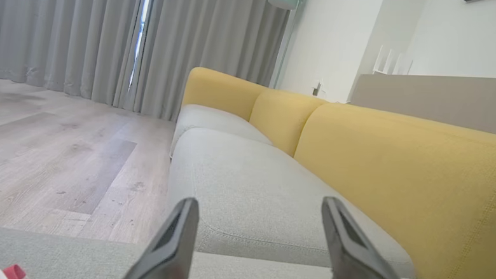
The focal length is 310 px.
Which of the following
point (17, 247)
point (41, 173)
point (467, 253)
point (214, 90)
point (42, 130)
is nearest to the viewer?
point (17, 247)

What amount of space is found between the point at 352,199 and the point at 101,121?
2.190m

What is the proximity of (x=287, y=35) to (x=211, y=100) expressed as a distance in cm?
127.8

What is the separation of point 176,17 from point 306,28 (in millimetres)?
1362

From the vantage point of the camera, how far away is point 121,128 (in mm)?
2564

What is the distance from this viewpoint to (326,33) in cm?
253.2

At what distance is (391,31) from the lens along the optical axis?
1.913 m

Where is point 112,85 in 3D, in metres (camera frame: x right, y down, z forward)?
(-1.403, -0.559, 3.380)

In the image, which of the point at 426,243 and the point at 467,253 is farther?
the point at 426,243

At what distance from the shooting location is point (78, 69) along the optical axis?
3.296 meters

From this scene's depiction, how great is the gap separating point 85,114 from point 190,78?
0.915m

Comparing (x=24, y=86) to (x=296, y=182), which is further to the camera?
(x=24, y=86)

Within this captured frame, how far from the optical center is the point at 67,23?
3.210m

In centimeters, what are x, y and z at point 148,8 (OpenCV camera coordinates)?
(-99.5, -130.4, 334.3)

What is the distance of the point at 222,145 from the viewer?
1215 millimetres

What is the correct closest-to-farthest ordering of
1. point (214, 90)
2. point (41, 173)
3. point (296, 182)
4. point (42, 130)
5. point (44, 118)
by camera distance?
point (296, 182) → point (41, 173) → point (42, 130) → point (44, 118) → point (214, 90)

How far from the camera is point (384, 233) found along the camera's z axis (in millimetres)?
795

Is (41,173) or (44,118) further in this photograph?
(44,118)

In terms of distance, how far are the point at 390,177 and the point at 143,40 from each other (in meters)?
3.084

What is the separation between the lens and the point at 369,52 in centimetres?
191.5

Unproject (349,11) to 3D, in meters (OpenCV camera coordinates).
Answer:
(0.702, -0.873, 2.233)

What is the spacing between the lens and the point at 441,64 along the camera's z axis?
168.3 cm

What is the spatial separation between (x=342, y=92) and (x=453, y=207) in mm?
1409
